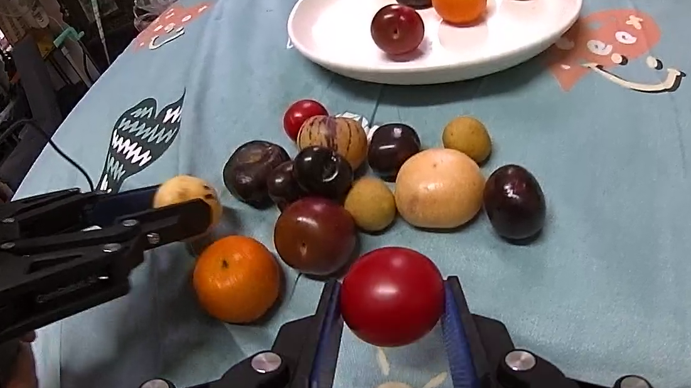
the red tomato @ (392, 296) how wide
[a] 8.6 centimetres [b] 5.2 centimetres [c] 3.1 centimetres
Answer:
[c]
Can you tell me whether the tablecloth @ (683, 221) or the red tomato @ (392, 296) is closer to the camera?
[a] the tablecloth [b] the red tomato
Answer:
[b]
